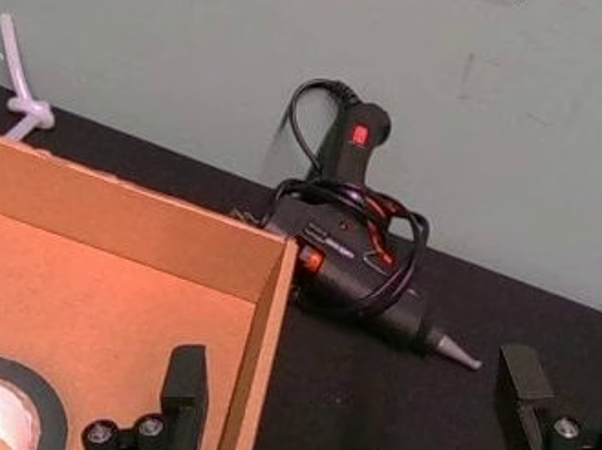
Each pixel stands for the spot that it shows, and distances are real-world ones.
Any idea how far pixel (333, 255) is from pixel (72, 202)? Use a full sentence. The vector from pixel (333, 255) to pixel (72, 202) has a length of 12.0 cm.
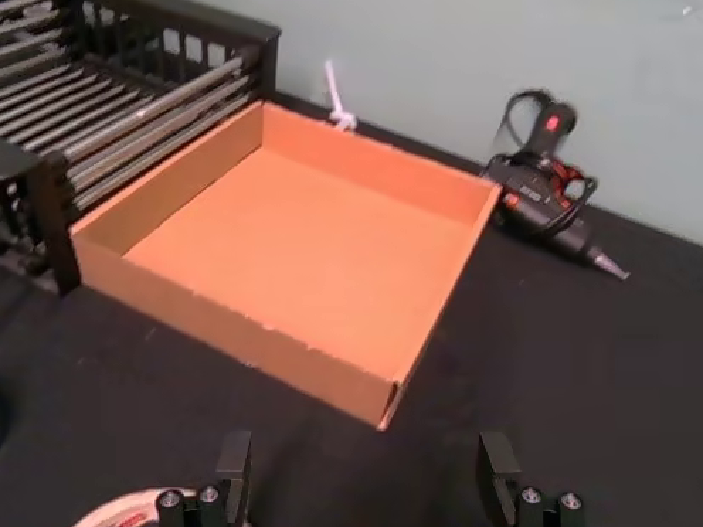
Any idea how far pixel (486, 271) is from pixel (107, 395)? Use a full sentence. The vector from pixel (486, 271) to pixel (107, 395) has a length of 24.7 cm.
